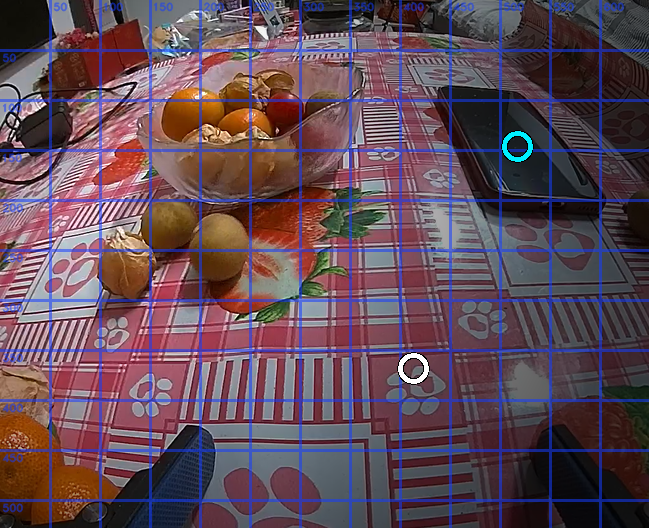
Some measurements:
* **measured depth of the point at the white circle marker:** 121 millimeters.
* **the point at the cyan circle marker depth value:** 204 millimeters.
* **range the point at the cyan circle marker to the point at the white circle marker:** 161 millimeters.
